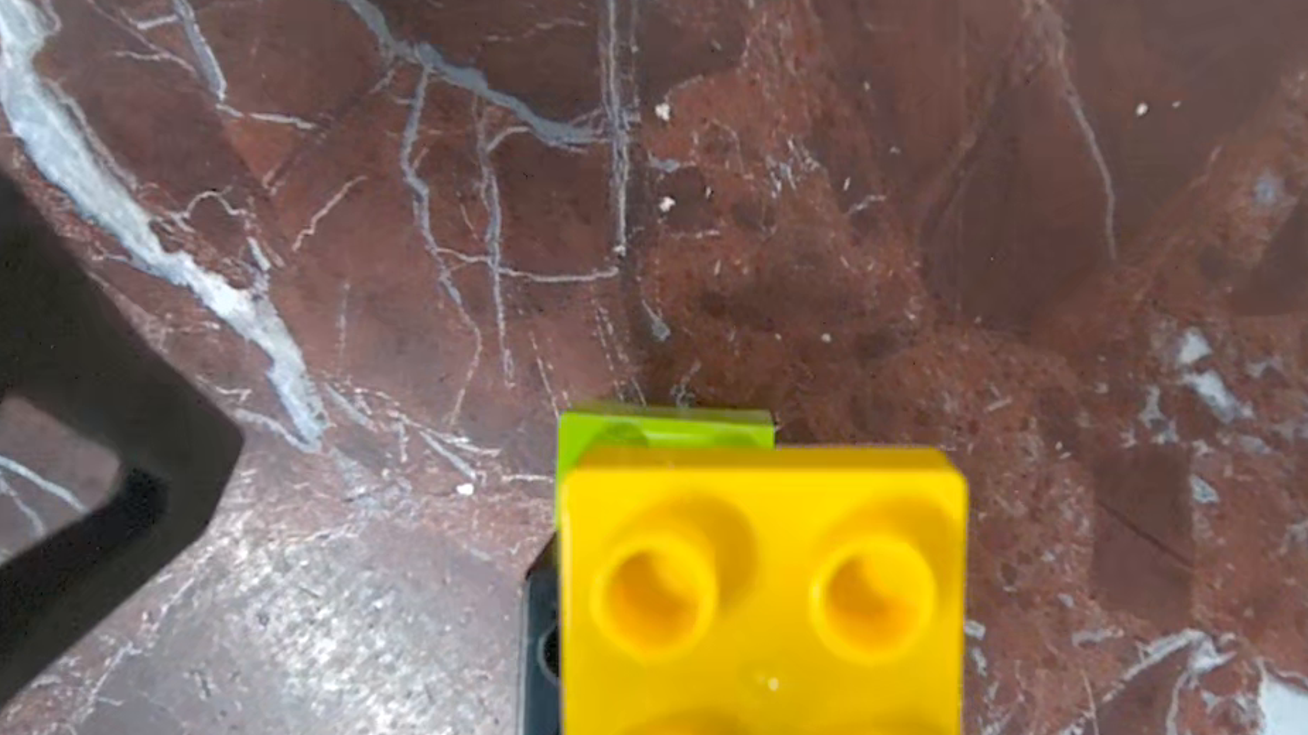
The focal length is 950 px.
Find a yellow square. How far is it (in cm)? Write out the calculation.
Location: (758, 657)
Opposite edges: (560, 665), (962, 665)
Size in the image = 962 - 560 = 402 px
True size ~ 3.2 cm
Depth = focal length * true size / size in the image = 950 * 3.2 / 402 = 7.6 cm
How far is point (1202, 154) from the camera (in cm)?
17.7
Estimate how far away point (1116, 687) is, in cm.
18.3
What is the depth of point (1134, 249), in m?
0.178
